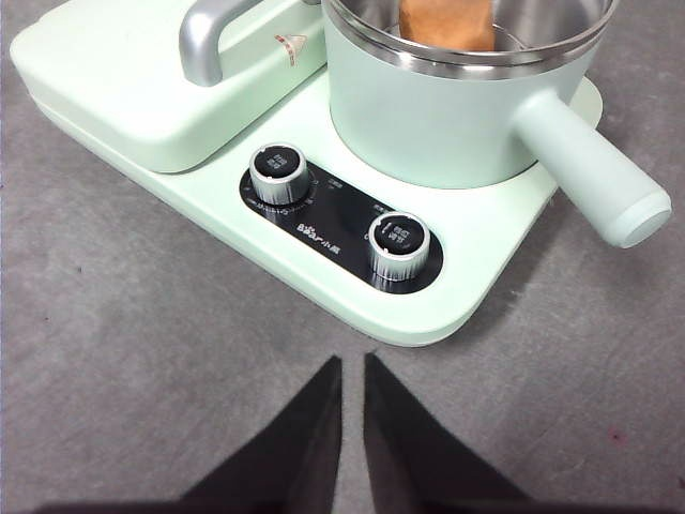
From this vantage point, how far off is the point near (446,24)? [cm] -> 25.8 centimeters
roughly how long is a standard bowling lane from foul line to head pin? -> about 18 metres (60 feet)
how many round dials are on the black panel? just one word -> two
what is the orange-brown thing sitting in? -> it's inside the pale green pot with the shiny metal rim.
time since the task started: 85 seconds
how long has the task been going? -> the task has been going for 85 seconds.
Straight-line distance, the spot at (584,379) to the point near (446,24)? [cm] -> 21.7 centimeters
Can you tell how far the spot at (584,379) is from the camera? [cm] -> 28.8 centimeters
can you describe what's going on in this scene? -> a pale green cooking appliance sits on a dull grey surface, with a handled pot on one side and a covered section on the other. there's a black control panel on the front, and an orange-brown object is in the pot. dark gripper fingers show at the bottom edge.
